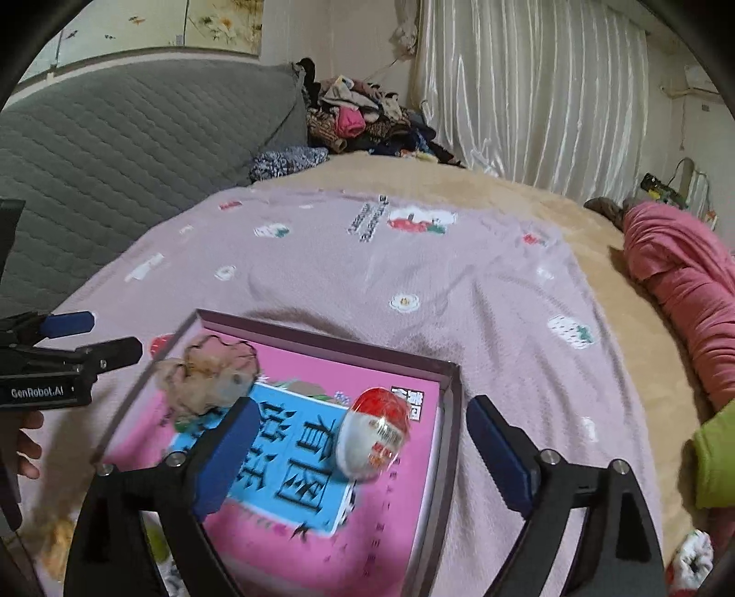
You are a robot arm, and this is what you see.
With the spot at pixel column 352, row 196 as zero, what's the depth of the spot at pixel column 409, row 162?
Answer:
Just about 50.8 cm.
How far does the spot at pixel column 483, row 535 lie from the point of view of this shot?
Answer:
15.3 cm or so.
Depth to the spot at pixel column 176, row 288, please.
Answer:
Its depth is about 36.7 cm.
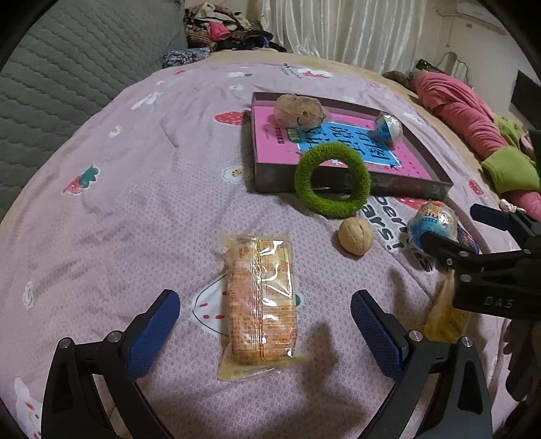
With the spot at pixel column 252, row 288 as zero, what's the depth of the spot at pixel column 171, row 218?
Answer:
Just about 5.5 cm.
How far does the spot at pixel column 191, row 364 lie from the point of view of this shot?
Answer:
10.5 cm or so.
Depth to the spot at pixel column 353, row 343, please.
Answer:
Its depth is about 12.0 cm.
